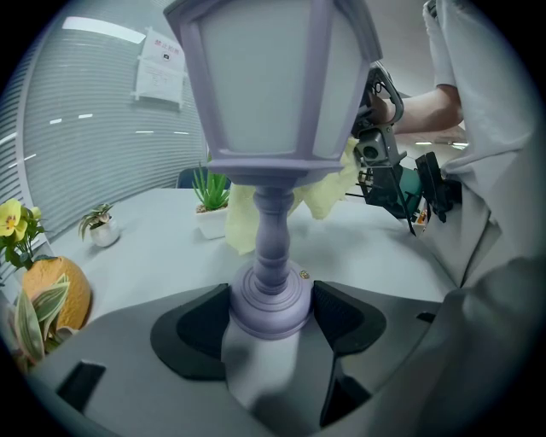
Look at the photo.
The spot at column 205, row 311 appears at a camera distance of 2.2 in.
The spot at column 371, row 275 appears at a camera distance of 4.9 in.
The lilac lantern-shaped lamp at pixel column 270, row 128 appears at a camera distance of 1.2 in.
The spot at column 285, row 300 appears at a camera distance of 3.3 in.
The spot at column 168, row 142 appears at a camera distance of 22.7 in.
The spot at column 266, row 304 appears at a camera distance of 3.2 in.
